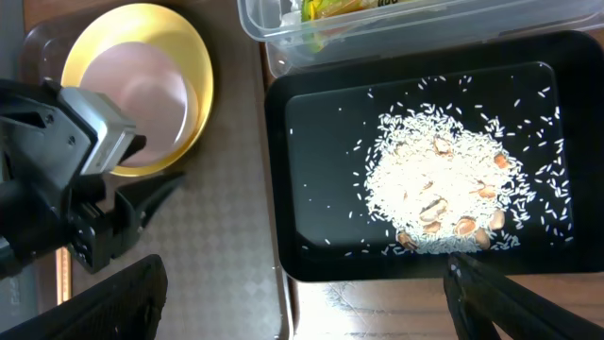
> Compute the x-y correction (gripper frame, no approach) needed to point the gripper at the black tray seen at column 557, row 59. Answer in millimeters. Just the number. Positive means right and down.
[219, -48]
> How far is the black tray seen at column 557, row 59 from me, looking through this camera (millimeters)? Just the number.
259
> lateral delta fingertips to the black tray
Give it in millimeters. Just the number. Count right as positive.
219
